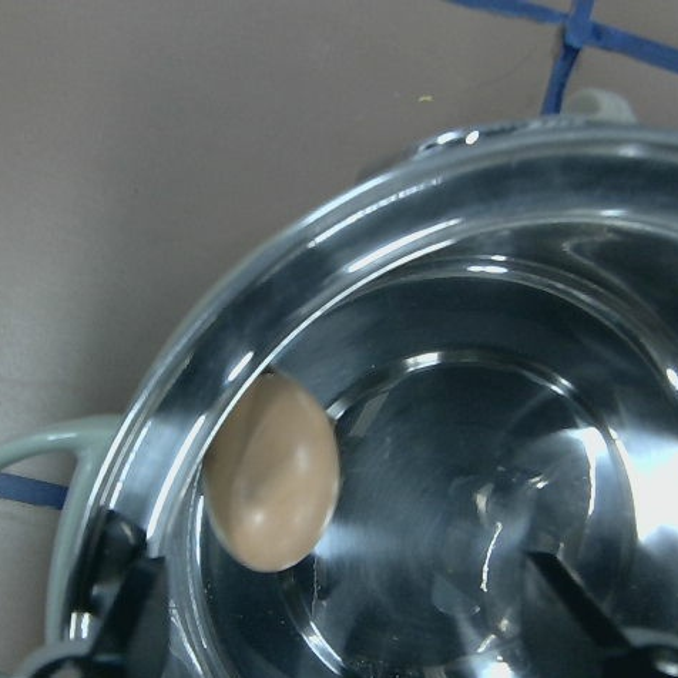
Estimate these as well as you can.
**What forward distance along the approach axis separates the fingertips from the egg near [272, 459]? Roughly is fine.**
About 4 centimeters

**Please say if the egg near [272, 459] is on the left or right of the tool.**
Left

